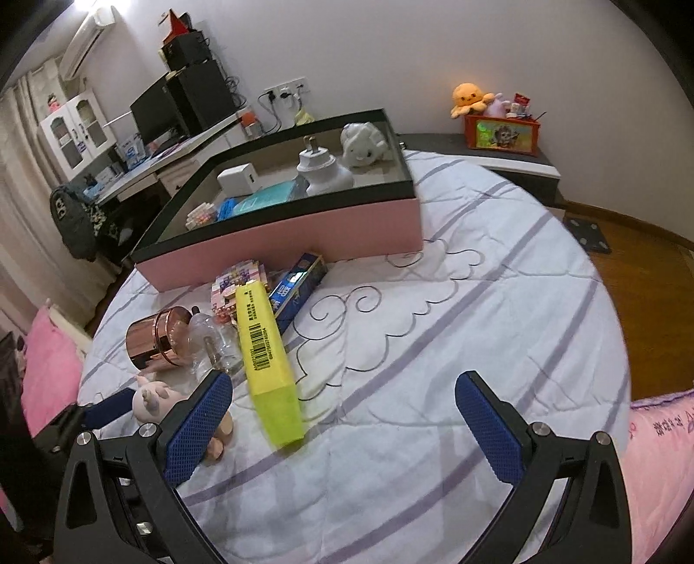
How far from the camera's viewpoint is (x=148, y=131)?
3.823ft

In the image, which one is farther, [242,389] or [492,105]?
[492,105]

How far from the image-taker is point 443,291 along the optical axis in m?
0.168

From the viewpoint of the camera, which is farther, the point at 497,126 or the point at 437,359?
the point at 497,126

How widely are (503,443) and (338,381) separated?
101mm

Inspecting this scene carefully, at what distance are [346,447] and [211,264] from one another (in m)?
0.187

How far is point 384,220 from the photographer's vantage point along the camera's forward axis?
17.8 centimetres

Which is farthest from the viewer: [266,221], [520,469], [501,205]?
[501,205]

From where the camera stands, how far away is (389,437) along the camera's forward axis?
122 millimetres

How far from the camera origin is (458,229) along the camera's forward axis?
7.79 inches

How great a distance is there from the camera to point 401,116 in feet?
3.495

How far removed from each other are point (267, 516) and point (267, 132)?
62.12 inches

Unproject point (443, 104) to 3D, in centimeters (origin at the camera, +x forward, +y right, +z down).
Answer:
(95.2, 47.7, -91.0)

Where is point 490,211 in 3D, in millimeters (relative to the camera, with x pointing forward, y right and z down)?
(203, 131, -76)

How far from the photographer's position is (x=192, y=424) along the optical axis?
0.072 meters

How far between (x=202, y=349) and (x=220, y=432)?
0.220ft

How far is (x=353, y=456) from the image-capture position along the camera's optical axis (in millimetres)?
121

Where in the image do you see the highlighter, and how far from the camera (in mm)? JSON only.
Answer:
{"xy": [269, 360], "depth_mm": 144}
